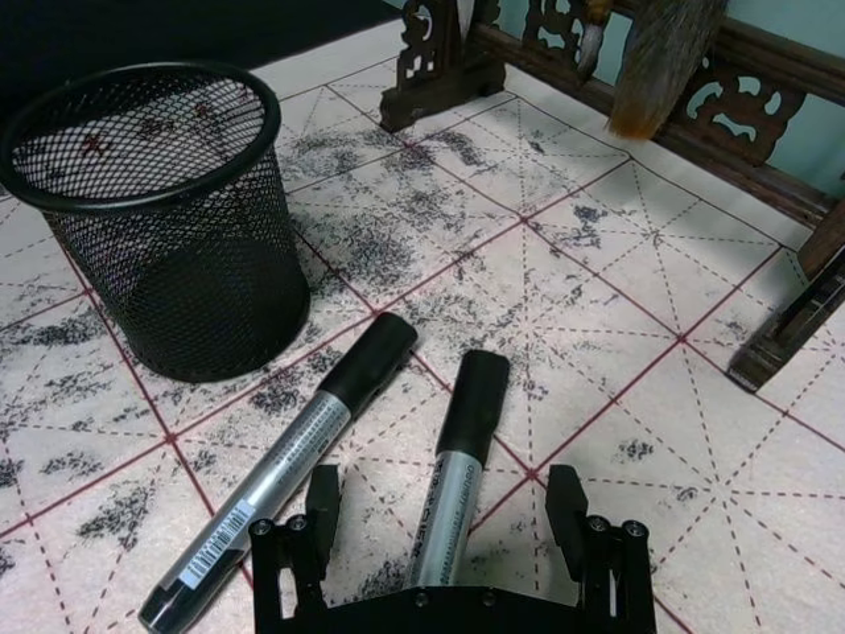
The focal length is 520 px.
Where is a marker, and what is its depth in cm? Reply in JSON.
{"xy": [198, 575], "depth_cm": 15.9}
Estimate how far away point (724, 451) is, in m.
0.203
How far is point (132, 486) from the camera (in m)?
0.190
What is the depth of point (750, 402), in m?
0.217
